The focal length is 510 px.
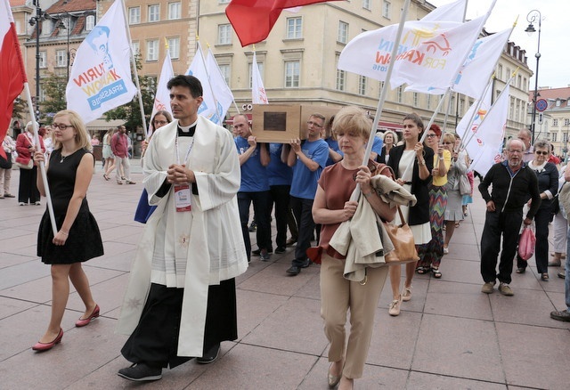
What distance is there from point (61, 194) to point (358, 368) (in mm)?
2629

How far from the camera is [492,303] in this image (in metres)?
5.47

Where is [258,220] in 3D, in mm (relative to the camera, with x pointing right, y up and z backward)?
(-369, -356, -7160)

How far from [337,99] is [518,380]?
119 ft

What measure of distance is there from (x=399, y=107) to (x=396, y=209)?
142 feet

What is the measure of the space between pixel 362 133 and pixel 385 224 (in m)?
0.60

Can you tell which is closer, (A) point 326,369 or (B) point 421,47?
(A) point 326,369

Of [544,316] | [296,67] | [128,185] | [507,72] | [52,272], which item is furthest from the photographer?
[507,72]

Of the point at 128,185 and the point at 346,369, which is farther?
the point at 128,185

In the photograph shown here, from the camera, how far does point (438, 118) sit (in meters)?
50.7

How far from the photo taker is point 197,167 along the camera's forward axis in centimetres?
359

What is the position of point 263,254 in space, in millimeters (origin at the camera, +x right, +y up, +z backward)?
(-305, -828, -7133)

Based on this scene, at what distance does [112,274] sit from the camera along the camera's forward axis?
606 cm

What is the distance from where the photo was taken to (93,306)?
445 cm

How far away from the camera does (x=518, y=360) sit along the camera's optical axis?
395 centimetres

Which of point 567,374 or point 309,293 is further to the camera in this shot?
point 309,293

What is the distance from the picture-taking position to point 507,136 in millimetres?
62062

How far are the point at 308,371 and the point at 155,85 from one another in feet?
137

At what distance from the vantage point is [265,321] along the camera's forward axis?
4.64m

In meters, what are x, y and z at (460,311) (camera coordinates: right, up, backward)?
(1.78, -1.17, -5.15)

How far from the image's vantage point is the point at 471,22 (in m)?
5.38

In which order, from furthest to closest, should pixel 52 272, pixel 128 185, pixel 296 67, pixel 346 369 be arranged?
pixel 296 67, pixel 128 185, pixel 52 272, pixel 346 369

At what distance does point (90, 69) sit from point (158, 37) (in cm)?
4195
